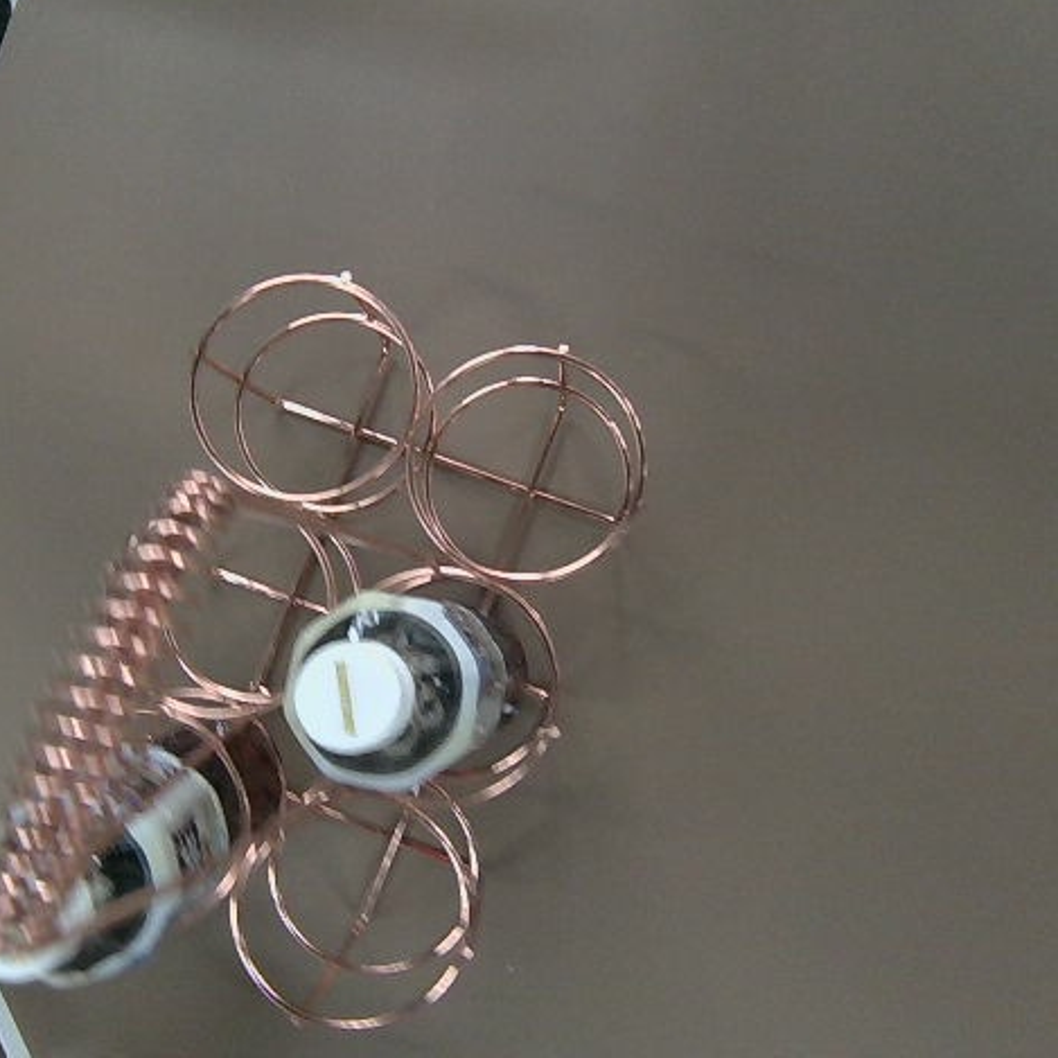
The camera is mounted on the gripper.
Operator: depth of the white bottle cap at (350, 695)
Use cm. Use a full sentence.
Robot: Seen from the camera, the white bottle cap at (350, 695) lies at a depth of 31.8 cm.
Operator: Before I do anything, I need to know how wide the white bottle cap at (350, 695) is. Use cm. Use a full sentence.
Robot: The white bottle cap at (350, 695) is approximately 3.8 cm in width.
